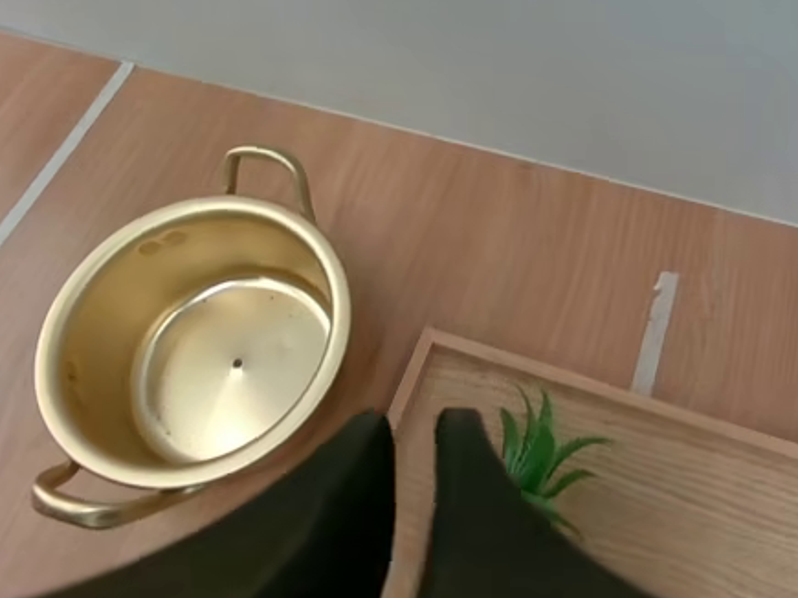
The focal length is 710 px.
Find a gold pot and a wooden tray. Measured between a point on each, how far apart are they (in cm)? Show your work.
Gold pot: at (191, 340), depth ≈ 44.7 cm
Wooden tray: at (745, 527), depth ≈ 37.3 cm
Gap in the image plane ≈ 33.6 cm
Depth gap = 44.7 − 37.3 = 7.4 cm
Straight-line distance = √(gap in the image plane² + depth gap²) = √(33.6² + 7.4²) = 34.4 cm
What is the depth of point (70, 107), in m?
0.56
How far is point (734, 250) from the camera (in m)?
0.47
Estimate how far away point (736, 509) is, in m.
0.38
